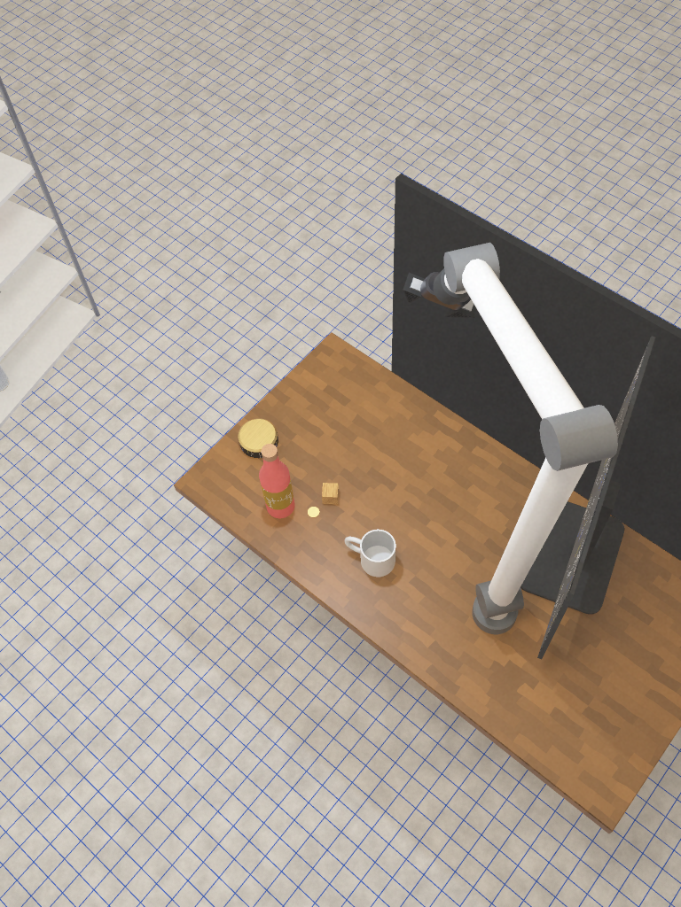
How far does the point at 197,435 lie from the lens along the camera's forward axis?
2.885 m

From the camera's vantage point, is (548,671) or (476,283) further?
(548,671)

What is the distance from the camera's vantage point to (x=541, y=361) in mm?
1197

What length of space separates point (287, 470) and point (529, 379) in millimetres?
724

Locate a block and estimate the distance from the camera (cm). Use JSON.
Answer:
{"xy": [330, 493], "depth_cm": 190.7}

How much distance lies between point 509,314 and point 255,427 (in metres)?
0.826

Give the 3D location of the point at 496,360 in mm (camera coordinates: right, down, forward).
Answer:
(378, -227, 2238)

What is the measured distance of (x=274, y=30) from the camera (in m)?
3.868

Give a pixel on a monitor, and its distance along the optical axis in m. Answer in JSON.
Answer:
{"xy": [567, 531], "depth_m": 1.869}

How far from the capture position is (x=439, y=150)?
347.7 centimetres

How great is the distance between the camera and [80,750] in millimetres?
2413

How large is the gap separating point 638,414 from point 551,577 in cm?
44.9

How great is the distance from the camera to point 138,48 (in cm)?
384.2

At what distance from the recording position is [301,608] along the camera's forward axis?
258.7 centimetres

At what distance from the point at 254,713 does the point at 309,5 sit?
301.1 centimetres

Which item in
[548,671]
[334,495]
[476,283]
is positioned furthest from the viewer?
[334,495]

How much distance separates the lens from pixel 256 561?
2664mm

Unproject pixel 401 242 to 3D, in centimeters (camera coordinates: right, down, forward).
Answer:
(14.2, -49.5, 215.8)

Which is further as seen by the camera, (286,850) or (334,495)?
(286,850)
